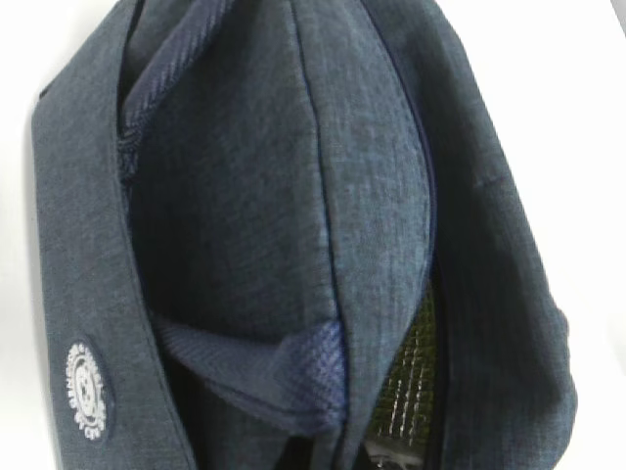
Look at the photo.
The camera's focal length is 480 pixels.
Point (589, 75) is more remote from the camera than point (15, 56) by 31.4 cm.
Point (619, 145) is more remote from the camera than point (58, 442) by 34.6 cm.
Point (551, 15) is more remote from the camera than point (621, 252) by 8.9 cm.
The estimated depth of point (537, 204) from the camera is 49.9 cm.
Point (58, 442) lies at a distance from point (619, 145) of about 65.4 cm.
